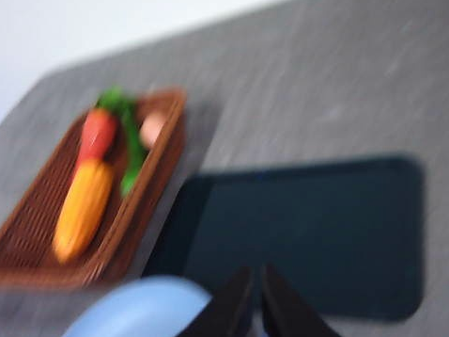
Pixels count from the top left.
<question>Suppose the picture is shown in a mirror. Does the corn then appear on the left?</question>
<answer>no</answer>
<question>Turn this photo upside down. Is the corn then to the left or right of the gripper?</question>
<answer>right</answer>
